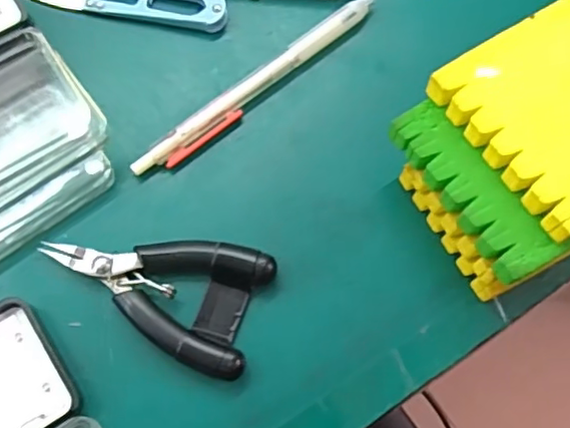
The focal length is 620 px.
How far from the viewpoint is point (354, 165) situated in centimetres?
28.1

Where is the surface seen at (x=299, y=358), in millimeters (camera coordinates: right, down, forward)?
(5, 60, 257)

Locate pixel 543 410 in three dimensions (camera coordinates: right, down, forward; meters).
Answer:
(0.406, 0.310, 0.998)

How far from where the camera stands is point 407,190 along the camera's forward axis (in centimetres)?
28.1

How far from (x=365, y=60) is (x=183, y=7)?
92mm

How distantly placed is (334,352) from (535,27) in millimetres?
155

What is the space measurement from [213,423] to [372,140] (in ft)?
0.47

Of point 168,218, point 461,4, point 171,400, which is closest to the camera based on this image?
point 171,400

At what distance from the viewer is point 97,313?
0.26 metres

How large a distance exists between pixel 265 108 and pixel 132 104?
0.205ft

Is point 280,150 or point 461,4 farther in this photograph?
point 461,4

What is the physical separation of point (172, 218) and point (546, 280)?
165 mm

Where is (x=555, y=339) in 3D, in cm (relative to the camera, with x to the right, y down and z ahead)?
(43.6, 20.3, 102.5)

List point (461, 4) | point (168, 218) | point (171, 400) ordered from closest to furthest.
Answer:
point (171, 400) → point (168, 218) → point (461, 4)

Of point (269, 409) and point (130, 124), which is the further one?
point (130, 124)

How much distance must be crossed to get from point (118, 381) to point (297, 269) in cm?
8.8

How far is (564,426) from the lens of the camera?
100.2cm

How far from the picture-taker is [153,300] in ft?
0.85

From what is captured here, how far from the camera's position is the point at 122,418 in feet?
0.81

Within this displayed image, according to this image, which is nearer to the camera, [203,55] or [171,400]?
[171,400]

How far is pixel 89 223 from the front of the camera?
0.898 ft

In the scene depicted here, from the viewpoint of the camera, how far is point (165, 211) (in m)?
0.28

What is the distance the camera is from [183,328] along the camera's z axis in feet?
0.82
